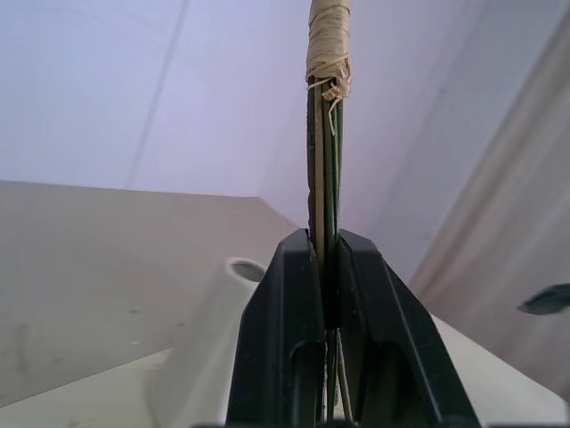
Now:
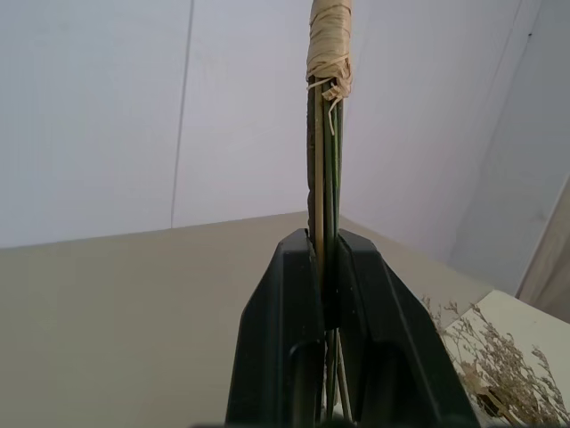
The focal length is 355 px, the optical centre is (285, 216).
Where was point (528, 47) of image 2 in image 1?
[441, 96]
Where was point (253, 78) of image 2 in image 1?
[221, 74]
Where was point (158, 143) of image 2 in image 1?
[137, 111]
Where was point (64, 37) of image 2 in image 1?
[83, 14]
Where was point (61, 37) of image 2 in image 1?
[81, 14]
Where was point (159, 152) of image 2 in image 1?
[137, 118]
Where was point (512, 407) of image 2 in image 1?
hidden
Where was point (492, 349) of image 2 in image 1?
hidden
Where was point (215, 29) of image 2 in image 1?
[200, 32]
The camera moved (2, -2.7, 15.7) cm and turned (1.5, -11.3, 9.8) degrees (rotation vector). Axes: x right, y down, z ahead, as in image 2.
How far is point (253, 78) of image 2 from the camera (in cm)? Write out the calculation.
In image 1: (221, 74)
Lens distortion: small
With the camera's turn undone = (221, 74) rotated by (-1.5, 11.3, -9.8) degrees = (270, 94)
Shift in x = 270 - 253 = 17 px
Pixels from centre = 270 - 285 = -15 px
Depth = (focal length * move right - pixels from centre * move ahead) / shift = (355 * 2 - (-15) * 15.7) / 17 = (710 - (-235.5)) / 17 = 945.5 / 17 = 55.6 cm
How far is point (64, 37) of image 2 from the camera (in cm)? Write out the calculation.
In image 1: (83, 14)
Lens distortion: small
With the camera's turn undone = (83, 14) rotated by (-1.5, 11.3, -9.8) degrees = (142, 71)
Shift in x = 142 - 64 = 78 px
Pixels from centre = 142 - 285 = -143 px
Depth = (focal length * move right - pixels from centre * move ahead) / shift = (355 * 2 - (-143) * 15.7) / 78 = (710 - (-2245.1)) / 78 = 2955.1 / 78 = 37.9 cm
